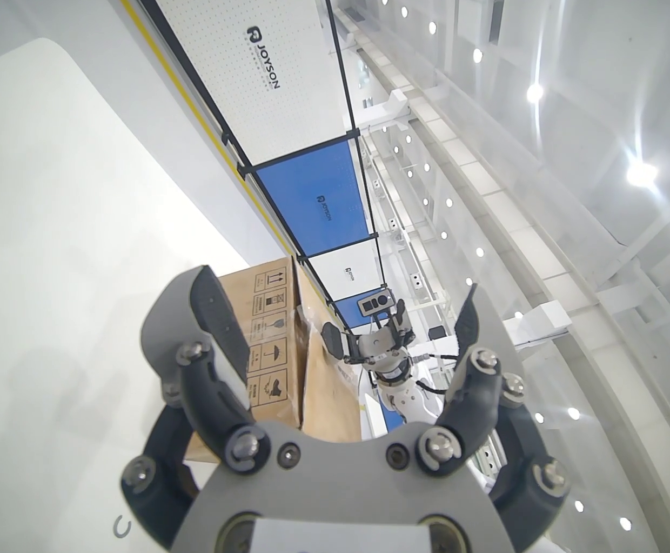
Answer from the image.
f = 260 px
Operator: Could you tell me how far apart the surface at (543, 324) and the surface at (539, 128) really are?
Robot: approximately 3.90 m
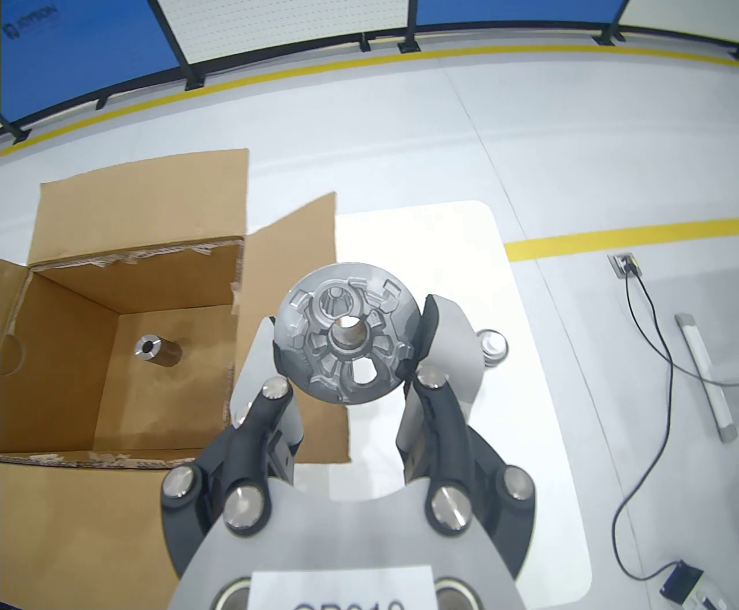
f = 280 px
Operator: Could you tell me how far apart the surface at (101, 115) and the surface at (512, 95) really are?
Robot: approximately 2.72 m
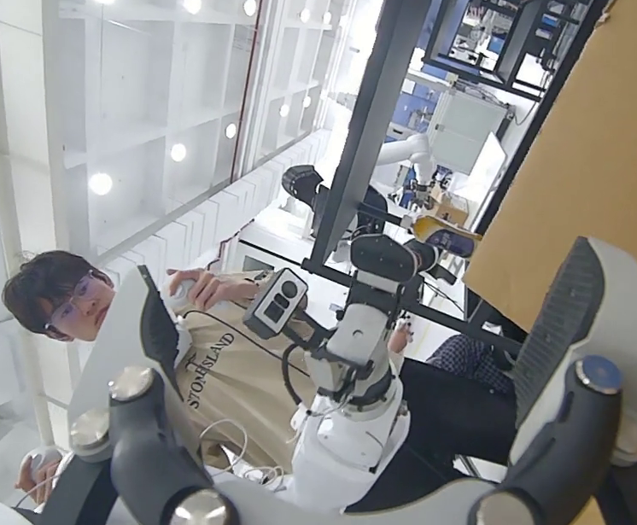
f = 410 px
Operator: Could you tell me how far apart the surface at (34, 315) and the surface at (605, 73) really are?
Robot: approximately 1.38 m
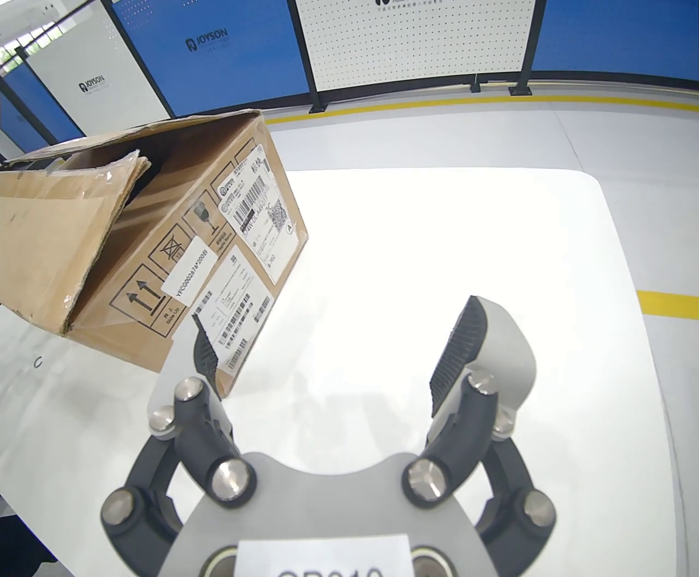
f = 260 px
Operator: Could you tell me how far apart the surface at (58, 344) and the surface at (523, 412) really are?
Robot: approximately 0.58 m
